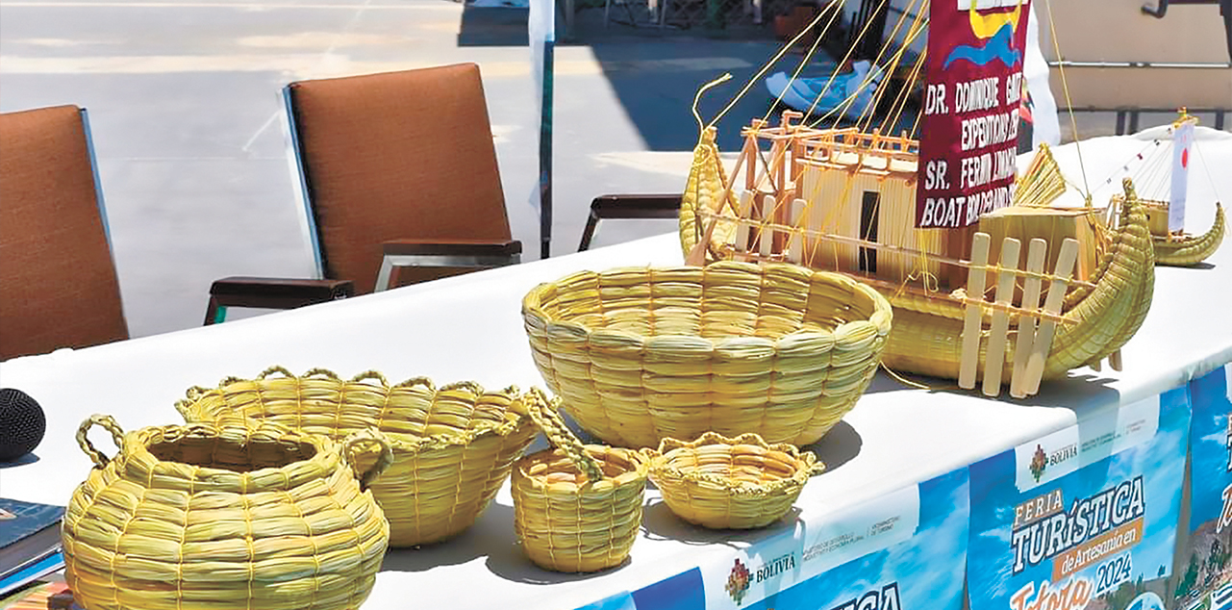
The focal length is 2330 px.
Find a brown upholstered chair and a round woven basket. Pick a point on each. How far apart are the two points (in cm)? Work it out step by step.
Brown upholstered chair: at (395, 178), depth: about 401.7 cm
Round woven basket: at (707, 351), depth: about 243.3 cm
Difference in the image plane: about 54.4 cm
Depth difference = 401.7 - 243.3 = 158.4 cm
Distance = sqrt(difference in the image plane^2 + depth difference^2) = sqrt(54.4^2 + 158.4^2) = 167.5 cm
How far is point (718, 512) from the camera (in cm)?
235.8
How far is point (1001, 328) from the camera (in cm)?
273.1
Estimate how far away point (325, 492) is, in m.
2.111
